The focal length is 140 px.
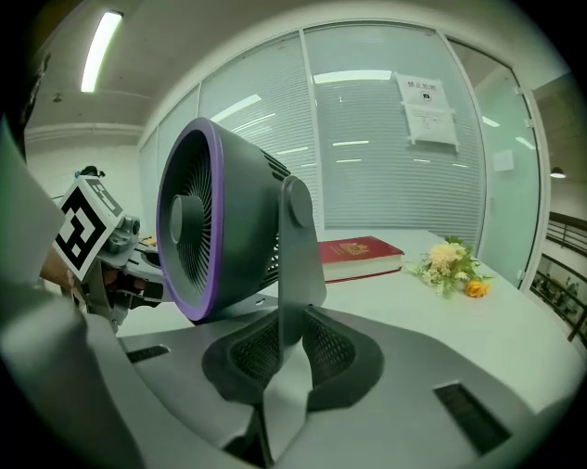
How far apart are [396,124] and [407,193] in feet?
1.302

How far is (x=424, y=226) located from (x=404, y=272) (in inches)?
23.66

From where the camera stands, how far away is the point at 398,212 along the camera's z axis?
680 millimetres

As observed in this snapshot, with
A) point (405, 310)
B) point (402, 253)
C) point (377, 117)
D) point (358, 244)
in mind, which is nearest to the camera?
point (405, 310)

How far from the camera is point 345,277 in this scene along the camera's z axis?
29.6 centimetres

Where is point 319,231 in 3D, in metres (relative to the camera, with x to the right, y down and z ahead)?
(0.154, -0.019, 0.819)

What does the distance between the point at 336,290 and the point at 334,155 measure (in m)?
0.754

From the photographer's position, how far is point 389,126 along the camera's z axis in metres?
0.579

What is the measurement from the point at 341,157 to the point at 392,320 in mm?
809

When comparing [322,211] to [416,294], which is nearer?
[416,294]

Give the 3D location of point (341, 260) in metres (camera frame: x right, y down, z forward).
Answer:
(0.104, 0.057, 0.289)

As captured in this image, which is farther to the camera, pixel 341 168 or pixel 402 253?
pixel 341 168

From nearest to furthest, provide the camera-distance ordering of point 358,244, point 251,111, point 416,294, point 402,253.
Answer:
point 416,294, point 402,253, point 358,244, point 251,111

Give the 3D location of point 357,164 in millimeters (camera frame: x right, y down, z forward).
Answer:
(358, -395, 703)

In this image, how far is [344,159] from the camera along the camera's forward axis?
72.2 centimetres

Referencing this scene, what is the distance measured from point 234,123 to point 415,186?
4.342 ft

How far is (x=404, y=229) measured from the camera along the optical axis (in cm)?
67.4

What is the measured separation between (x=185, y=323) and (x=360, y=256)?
383 millimetres

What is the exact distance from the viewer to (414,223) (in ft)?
2.151

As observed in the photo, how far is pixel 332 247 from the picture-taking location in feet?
1.248

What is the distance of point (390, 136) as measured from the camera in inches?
23.34

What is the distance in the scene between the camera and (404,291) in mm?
228

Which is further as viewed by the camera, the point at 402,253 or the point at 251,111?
the point at 251,111
